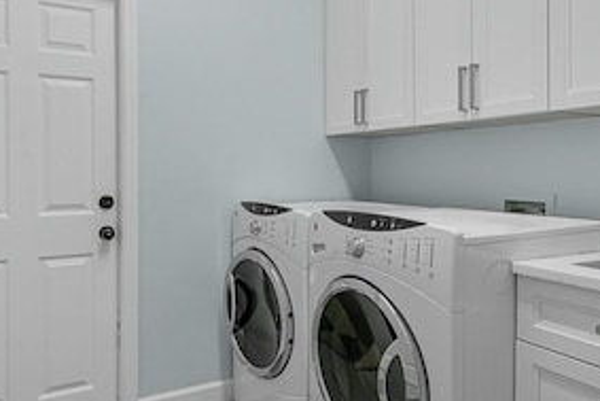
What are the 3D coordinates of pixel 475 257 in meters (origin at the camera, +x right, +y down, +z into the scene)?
(0.44, 0.14, 1.40)

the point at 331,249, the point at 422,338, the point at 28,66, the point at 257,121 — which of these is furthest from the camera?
the point at 257,121

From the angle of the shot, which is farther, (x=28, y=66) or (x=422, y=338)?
(x=28, y=66)

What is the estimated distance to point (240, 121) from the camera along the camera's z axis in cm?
261

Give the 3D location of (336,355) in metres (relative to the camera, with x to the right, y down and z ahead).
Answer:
(0.12, 0.50, 1.82)

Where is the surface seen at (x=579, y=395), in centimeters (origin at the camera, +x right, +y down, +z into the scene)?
(66, 45, 132)

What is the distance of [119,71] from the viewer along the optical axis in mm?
2343

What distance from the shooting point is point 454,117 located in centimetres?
207

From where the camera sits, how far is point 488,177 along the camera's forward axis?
7.57 feet

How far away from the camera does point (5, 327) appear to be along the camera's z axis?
2.20 meters

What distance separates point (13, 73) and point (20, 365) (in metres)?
1.18

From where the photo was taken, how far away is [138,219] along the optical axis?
2.39m

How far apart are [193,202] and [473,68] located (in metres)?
1.33

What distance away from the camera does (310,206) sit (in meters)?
2.28

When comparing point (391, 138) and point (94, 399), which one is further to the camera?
point (391, 138)

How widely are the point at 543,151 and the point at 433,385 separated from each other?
1.09 meters

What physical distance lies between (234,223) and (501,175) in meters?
1.19

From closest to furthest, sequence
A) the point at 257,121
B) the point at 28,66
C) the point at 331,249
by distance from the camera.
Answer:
the point at 331,249 < the point at 28,66 < the point at 257,121

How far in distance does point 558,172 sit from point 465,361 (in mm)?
968

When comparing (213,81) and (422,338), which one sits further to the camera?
(213,81)

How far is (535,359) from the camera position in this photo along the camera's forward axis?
143 cm

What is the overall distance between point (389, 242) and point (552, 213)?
85 centimetres

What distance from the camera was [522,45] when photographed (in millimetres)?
1806
